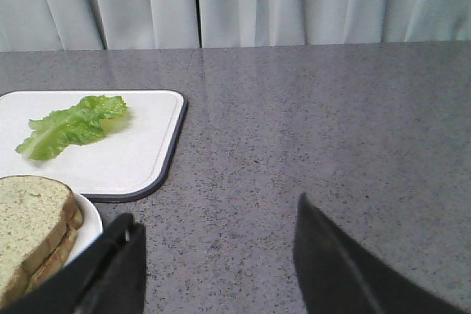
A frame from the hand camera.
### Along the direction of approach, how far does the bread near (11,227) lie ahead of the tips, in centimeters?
20.2 cm

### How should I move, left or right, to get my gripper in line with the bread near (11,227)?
left

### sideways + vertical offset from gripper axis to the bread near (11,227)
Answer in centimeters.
left: 17.9 cm / down: 13.4 cm

